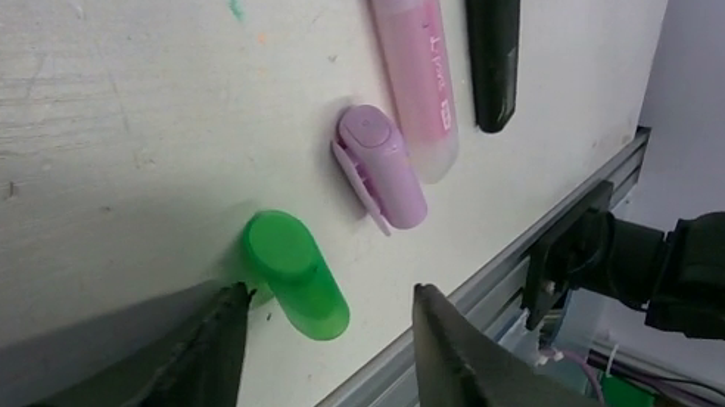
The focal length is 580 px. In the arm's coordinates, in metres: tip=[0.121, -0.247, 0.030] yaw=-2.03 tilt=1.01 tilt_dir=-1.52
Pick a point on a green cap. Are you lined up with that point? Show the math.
Green cap: at (280, 249)
Spot straight below the gripper: (329, 293)
Offset right in the picture ≈ -0.004 m
Offset up in the picture ≈ 0.011 m
Picture right, in the arm's axes = (cos(yaw), sin(yaw)) = (cos(-2.03), sin(-2.03)) = (-0.443, -0.896)
Picture up, in the arm's axes = (-sin(yaw), cos(yaw)) = (0.896, -0.443)
Move = offset right · picture right + offset up · picture up = -0.004 · (-0.443, -0.896) + 0.011 · (0.896, -0.443) = (0.012, -0.001) m
Target = tip + move = (0.121, -0.247) + (0.012, -0.001) = (0.133, -0.248) m
Distance to move = √(0.012² + (-0.001)²) = 0.012 m
Lined up (within 0.02 m)? 0.012 < 0.02, so yes
